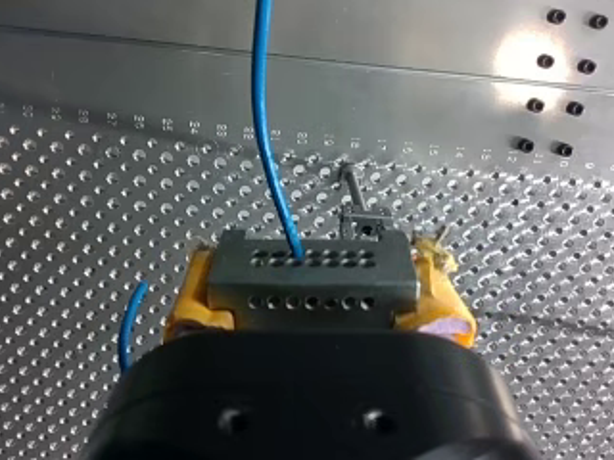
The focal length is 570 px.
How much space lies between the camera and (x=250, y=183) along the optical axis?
0.443m

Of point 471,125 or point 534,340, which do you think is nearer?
point 471,125

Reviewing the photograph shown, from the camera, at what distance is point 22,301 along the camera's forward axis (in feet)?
1.567

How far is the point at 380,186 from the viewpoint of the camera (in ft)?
1.460

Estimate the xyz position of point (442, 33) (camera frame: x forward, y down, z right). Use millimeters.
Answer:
(405, -138, 95)

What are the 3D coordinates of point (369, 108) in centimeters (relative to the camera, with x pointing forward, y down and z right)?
(42.3, -9.0, 4.6)

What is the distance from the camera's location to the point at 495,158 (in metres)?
0.438

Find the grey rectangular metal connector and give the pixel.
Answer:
(309,275)

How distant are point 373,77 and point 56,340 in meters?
0.340

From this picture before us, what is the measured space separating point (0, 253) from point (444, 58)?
37.5cm

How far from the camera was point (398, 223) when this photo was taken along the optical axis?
0.456m

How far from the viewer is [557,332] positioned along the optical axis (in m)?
0.494

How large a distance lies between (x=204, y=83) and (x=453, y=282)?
0.253 meters

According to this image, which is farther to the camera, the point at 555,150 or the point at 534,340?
the point at 534,340

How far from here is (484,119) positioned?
42.7 cm

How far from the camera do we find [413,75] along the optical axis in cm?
41.5

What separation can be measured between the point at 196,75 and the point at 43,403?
32.5cm

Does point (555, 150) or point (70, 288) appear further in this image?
point (70, 288)
